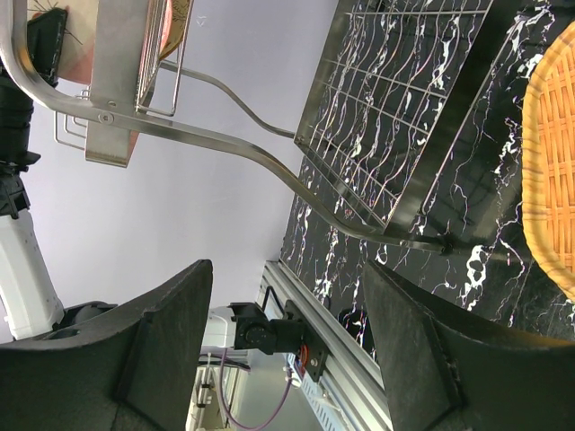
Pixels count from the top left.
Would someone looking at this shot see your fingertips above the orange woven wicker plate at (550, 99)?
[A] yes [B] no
[B] no
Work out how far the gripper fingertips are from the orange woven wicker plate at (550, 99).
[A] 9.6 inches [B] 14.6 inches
[A] 9.6 inches
